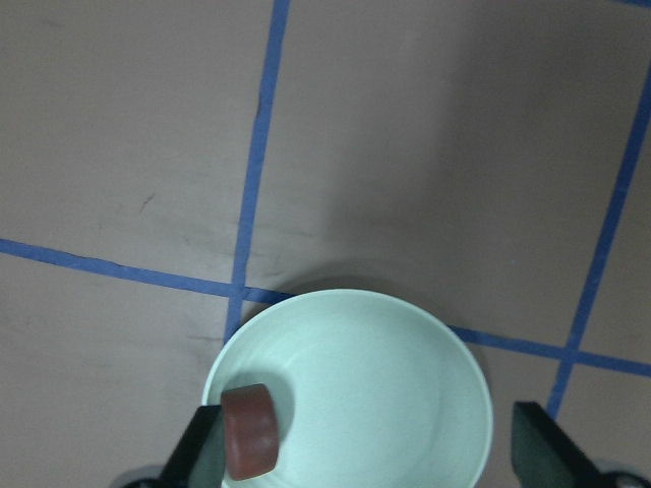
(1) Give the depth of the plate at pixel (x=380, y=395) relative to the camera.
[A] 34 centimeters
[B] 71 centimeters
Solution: A
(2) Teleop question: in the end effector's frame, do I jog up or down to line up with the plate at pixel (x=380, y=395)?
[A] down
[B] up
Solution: A
